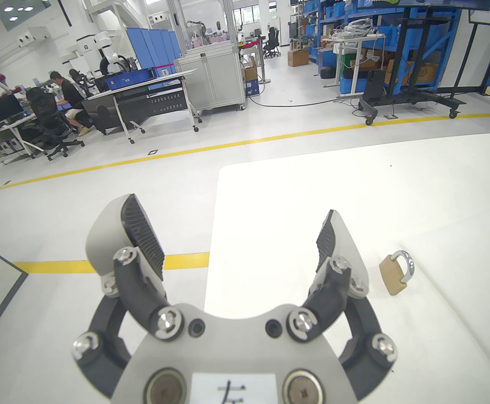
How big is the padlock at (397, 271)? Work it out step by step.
Actual span ≈ 4.2 cm
Edge pixels: (390, 255), (405, 287)
Apparent span = √((405 - 390)² + (287 - 255)²) = 35 px
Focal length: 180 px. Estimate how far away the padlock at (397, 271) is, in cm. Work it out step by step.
Depth = focal length · actual span / apparent span = 180 · 4.2 / 35 = 21.6 cm
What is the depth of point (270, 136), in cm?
215.0
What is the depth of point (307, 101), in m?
2.769
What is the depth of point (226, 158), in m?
1.958
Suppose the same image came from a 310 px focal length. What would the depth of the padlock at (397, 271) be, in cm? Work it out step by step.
Depth = focal length · actual span / apparent span = 310 · 4.2 / 35 = 37.2 cm
